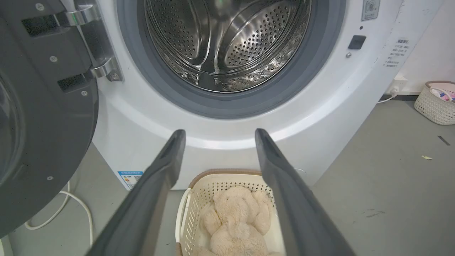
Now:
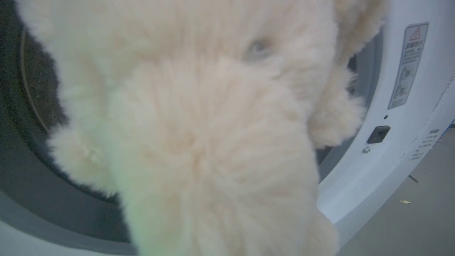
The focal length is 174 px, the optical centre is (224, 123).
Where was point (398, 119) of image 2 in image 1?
[373, 30]
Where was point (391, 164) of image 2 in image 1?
[370, 68]
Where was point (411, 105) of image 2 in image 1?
[381, 19]
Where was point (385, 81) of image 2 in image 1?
out of view
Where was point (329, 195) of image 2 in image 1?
[324, 92]
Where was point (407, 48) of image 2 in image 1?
out of view
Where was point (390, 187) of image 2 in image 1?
[369, 86]
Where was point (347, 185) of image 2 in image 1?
[337, 85]
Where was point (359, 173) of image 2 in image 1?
[346, 76]
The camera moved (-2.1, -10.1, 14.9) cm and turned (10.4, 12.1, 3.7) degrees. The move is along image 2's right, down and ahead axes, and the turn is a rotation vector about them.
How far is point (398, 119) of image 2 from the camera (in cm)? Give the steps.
In image 1: (373, 30)
Lens distortion: too large to triangulate
Depth by eye ≈ 17.2 cm
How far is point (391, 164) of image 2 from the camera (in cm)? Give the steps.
In image 1: (370, 68)
Lens distortion: too large to triangulate
Depth by eye ≈ 20.0 cm
